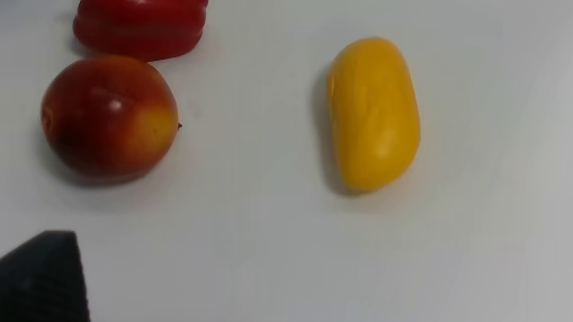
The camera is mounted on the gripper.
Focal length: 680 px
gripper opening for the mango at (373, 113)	58 mm
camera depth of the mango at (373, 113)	430 mm
